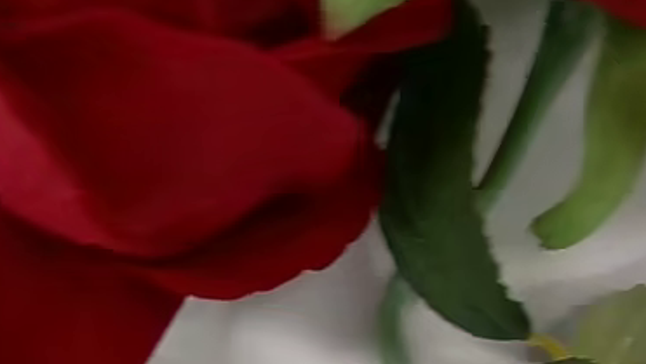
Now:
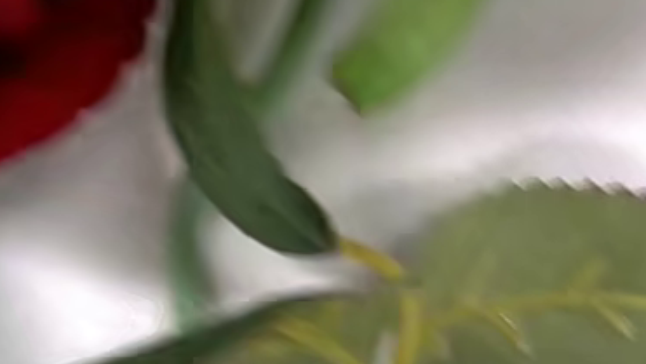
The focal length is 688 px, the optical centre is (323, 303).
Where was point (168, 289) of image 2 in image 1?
[378, 358]
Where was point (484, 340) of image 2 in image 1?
out of view
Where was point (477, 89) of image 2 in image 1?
[613, 217]
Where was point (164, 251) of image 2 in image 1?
[372, 332]
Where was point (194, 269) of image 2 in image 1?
[396, 345]
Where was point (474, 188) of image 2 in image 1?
[611, 288]
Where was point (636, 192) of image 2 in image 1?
out of view
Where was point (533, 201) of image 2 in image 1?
out of view
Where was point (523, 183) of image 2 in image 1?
out of view
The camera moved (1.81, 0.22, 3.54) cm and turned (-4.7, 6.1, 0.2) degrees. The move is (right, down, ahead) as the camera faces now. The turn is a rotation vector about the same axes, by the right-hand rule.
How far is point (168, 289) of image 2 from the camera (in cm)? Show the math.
Match in image 1: (378, 358)
Lens distortion: small
With the camera's turn undone = (378, 358) rotated by (4.7, -6.1, -0.2) degrees = (305, 301)
Parallax in x = 305 - 168 = 137 px
Pixels from centre = 305 - 323 = -18 px
Depth = (focal length · move right - pixels from centre · move ahead) / parallax = (688 · 1.81 - (-18) · 3.54) / 137 = (1245.28 - (-63.72)) / 137 = 1309 / 137 = 9.6 cm
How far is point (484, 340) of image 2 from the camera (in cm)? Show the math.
Match in image 1: out of view, so can't triangulate
Estimated depth ≈ 9.1 cm
